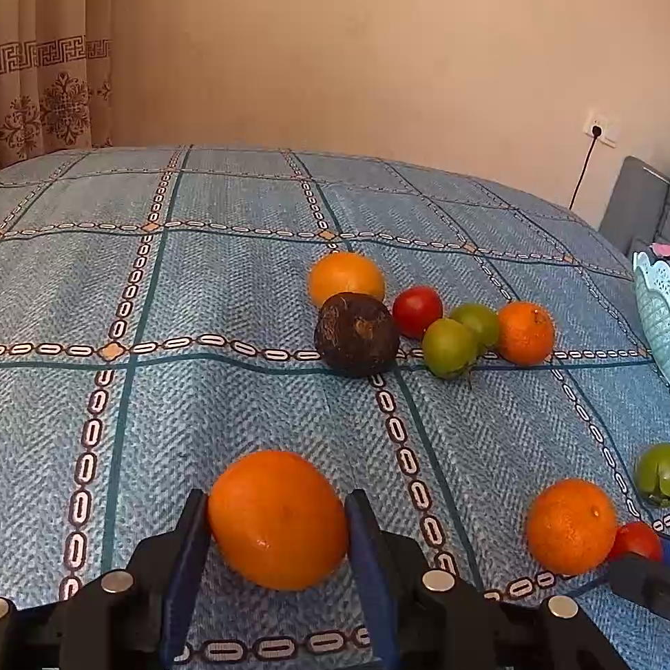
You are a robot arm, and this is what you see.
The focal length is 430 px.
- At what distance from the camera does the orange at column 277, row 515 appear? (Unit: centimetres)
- 10.5 cm
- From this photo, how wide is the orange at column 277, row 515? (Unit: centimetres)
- 3.5 cm
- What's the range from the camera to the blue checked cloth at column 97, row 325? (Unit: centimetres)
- 19.9 cm
